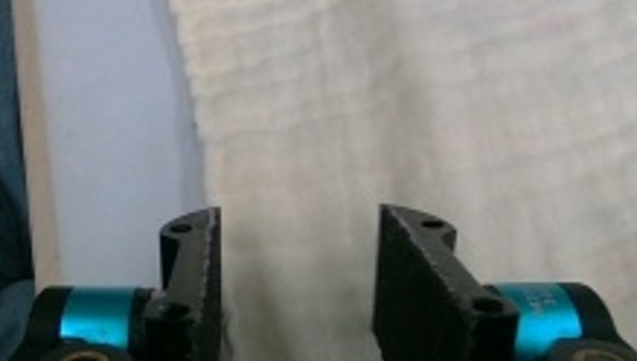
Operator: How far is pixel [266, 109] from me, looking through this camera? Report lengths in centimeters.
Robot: 13.3
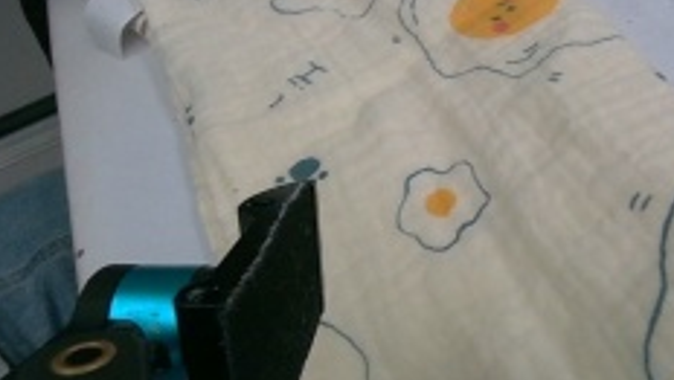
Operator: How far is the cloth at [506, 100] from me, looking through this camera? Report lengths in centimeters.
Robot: 17.9
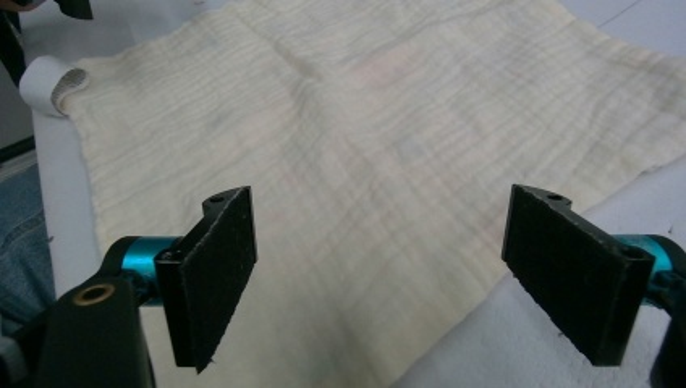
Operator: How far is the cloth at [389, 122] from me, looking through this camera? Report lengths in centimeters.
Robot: 18.7
